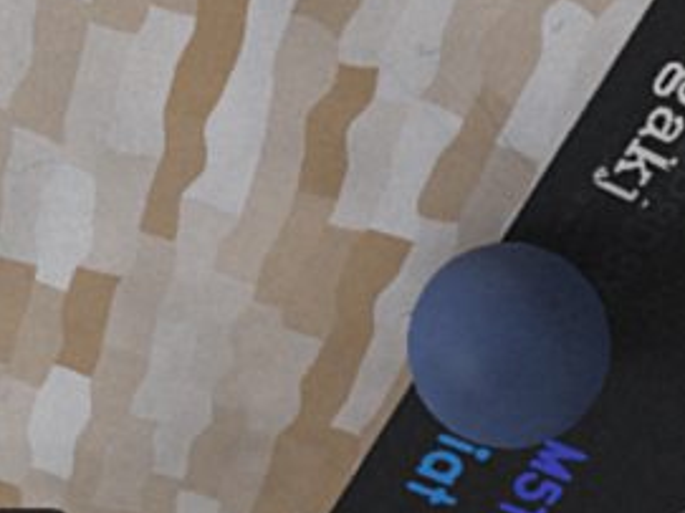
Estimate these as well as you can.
Q: Please compute the straight-line distance between the ball at <509, 344> and point <11, 155>.
(A) 63 mm
(B) 107 mm
A: (B) 107 mm
Q: Which of the ball at <509, 344> or point <11, 155> is the shorter distance from the camera?
(A) point <11, 155>
(B) the ball at <509, 344>
A: (B) the ball at <509, 344>
Q: What is the depth value of point <24, 451>?
(A) 236 mm
(B) 111 mm
(C) 24 mm
(D) 52 mm
A: (A) 236 mm
Q: Estimate the distance from the camera to point <130, 319>.
(A) 126 mm
(B) 213 mm
(C) 615 mm
(D) 362 mm
A: (B) 213 mm
Q: For this image, determine the depth of point <241, 29>.
(A) 177 mm
(B) 87 mm
A: (A) 177 mm
